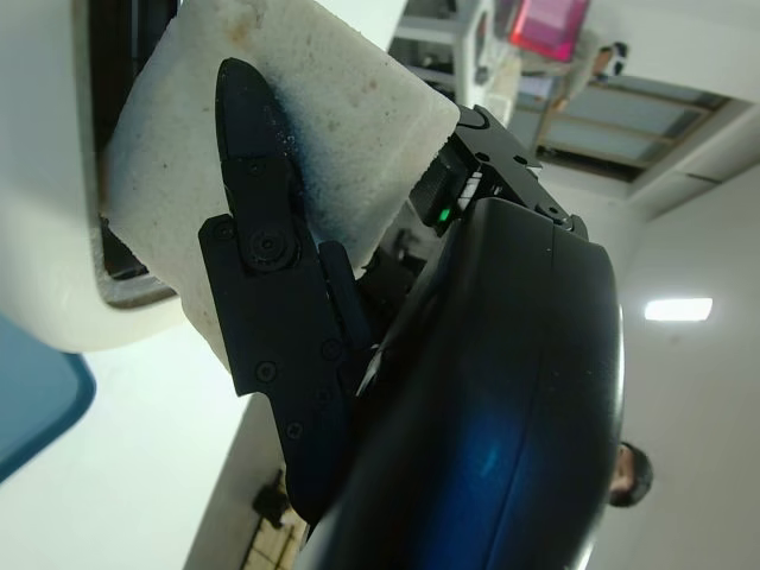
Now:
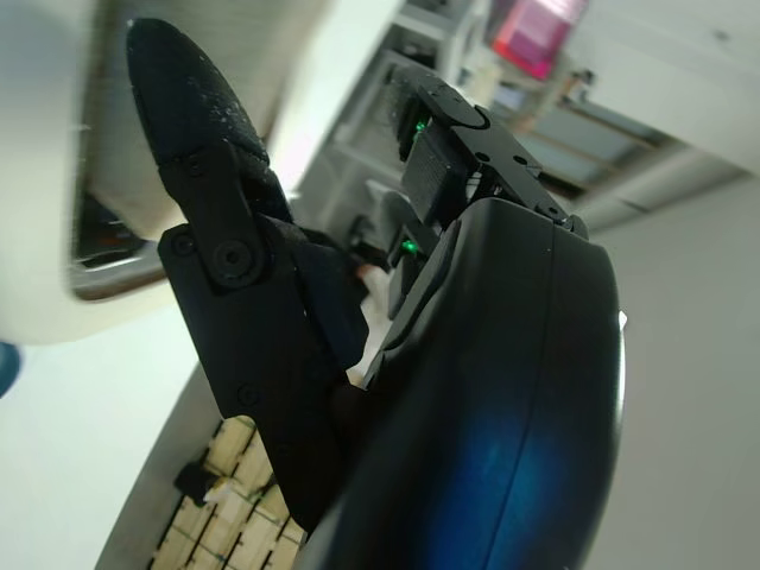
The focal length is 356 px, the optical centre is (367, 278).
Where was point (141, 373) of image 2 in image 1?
[202, 393]
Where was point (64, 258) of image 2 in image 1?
[96, 271]
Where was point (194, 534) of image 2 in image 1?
[273, 557]
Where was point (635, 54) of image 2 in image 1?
[670, 18]
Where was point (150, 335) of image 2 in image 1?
[206, 357]
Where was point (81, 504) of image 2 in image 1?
[159, 521]
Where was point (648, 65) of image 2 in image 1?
[687, 27]
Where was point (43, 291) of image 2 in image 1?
[82, 302]
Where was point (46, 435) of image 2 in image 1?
[123, 454]
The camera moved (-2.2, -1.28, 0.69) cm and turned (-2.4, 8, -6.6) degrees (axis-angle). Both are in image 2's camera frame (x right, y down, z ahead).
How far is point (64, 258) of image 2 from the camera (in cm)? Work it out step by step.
Match in image 1: (96, 271)
Lens distortion: small
With the camera's turn undone = (96, 271) rotated by (2.4, -8, 6.6) degrees = (10, 216)
Parallax in x = 10 − 64 = -54 px
Pixels from centre = 10 − 367 = -357 px
Depth = (focal length × move right − pixels from centre × move ahead) ÷ parallax = (356 × (-2.2) − (-357) × 0.69) ÷ (-54) = (-783.2 − (-246.33)) ÷ (-54) = -536.87 ÷ (-54) = 9.9 cm
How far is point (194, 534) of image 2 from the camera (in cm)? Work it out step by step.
Match in image 1: (273, 557)
Lens distortion: small
With the camera's turn undone = (273, 557) rotated by (2.4, -8, 6.6) degrees = (189, 532)
Parallax in x = 189 − 194 = -5 px, too small to triangulate
Estimated depth ≈ 298.0 cm
